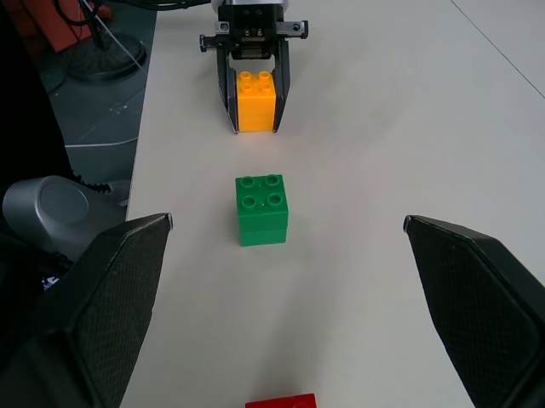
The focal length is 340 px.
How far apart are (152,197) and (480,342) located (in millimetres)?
223

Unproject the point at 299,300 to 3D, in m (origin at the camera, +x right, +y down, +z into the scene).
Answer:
(0.019, 0.058, 0.201)

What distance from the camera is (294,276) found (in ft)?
0.689

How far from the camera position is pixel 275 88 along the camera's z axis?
270 millimetres

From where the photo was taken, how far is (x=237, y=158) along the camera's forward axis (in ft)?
0.886

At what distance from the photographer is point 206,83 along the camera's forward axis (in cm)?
33.4

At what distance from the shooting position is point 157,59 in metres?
0.364

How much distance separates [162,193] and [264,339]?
0.129 m

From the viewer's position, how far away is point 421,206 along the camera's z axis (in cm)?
24.2

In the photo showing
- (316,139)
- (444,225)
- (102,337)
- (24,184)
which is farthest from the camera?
(24,184)

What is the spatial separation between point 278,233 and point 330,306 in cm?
5.4

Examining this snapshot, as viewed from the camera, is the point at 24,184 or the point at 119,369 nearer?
the point at 119,369

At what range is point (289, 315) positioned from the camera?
195 millimetres

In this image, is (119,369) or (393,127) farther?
(393,127)

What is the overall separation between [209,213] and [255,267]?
0.053 metres

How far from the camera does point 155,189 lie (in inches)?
9.88

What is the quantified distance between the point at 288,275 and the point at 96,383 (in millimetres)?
158

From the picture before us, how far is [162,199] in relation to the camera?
24.6cm

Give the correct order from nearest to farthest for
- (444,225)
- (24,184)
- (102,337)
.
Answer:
(102,337) < (444,225) < (24,184)

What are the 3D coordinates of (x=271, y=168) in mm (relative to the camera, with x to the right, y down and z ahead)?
(2, -27, 263)

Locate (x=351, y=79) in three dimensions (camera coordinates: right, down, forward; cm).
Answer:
(8.3, -12.4, 33.4)

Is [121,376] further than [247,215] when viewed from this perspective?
No
